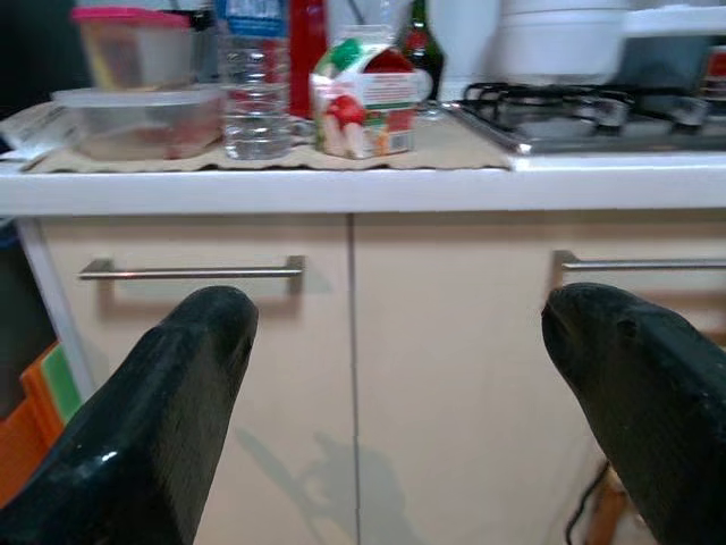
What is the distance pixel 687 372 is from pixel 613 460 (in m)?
0.03

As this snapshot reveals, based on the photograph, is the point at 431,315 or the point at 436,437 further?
the point at 436,437

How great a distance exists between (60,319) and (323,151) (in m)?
0.31

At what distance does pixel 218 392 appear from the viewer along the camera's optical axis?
80 mm

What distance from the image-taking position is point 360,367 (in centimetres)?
48.7

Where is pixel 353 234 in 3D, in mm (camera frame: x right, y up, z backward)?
(-4, 30, -421)

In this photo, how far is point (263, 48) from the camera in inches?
15.04

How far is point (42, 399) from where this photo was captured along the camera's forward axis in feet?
1.55

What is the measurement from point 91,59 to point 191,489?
0.46 m

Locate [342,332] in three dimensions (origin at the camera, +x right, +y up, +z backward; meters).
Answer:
(-0.016, -0.067, -0.467)

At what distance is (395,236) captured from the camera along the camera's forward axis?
16.62 inches

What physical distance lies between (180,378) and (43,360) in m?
0.51

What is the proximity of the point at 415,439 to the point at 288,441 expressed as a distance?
0.15 meters

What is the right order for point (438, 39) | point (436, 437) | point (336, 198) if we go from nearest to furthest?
point (336, 198)
point (436, 437)
point (438, 39)

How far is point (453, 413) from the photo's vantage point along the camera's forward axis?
0.52 m

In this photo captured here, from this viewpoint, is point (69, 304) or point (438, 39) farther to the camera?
point (438, 39)

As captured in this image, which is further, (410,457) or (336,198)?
(410,457)

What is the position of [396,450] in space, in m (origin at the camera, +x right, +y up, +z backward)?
(0.047, -0.220, -0.542)

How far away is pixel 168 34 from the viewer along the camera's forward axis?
0.40 meters

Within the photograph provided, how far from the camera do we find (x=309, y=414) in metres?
0.52

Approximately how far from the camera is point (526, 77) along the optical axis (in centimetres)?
68.6

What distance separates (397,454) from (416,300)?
215 mm

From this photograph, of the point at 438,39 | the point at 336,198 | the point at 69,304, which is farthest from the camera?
the point at 438,39
